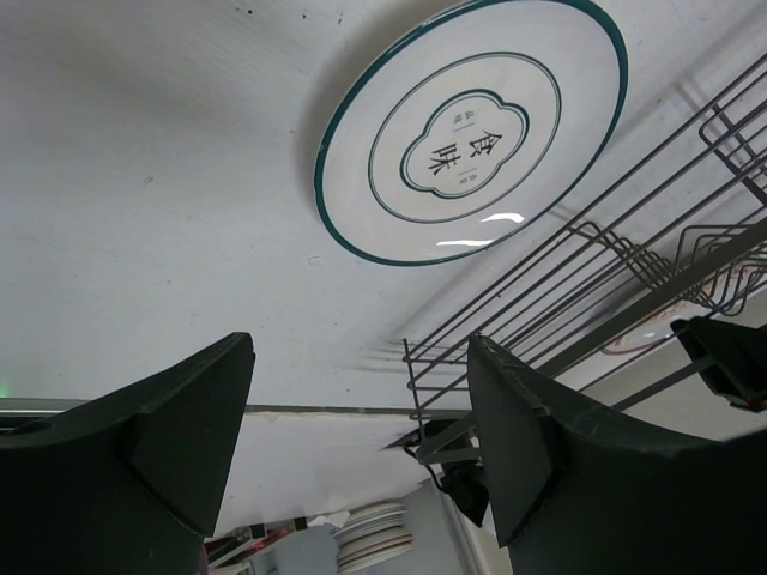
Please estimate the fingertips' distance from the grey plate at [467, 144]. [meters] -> The fingertips are 0.172 meters from the grey plate at [467, 144].
